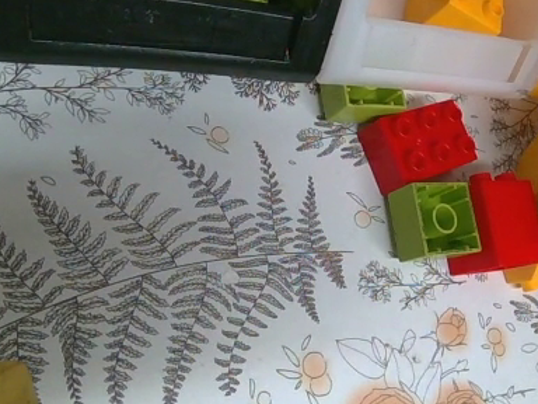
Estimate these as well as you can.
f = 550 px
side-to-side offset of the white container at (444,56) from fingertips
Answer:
64 mm to the right
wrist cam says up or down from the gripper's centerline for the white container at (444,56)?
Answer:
up
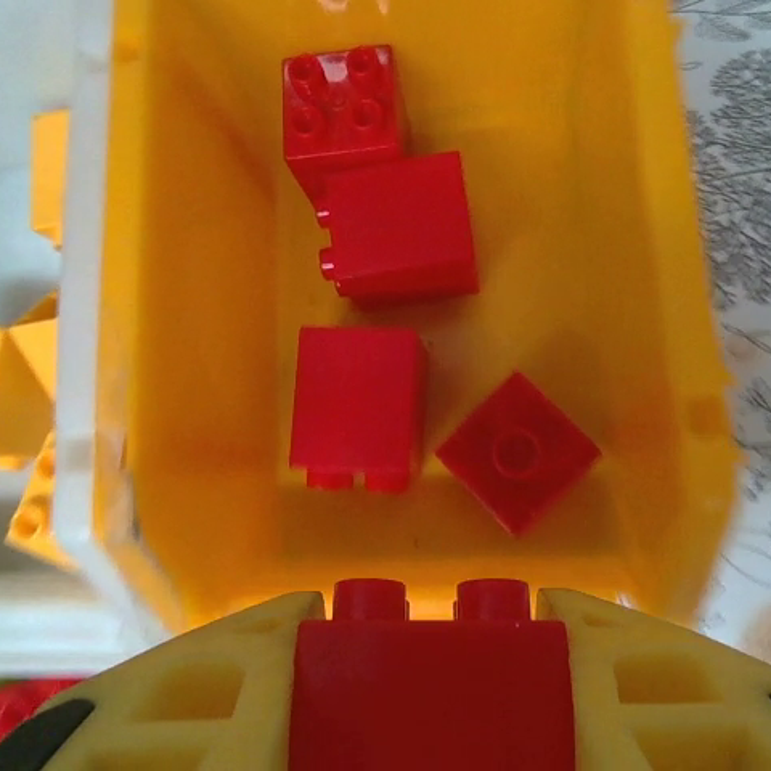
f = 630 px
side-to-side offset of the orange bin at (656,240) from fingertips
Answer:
43 mm to the right
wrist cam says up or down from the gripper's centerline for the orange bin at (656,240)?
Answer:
up
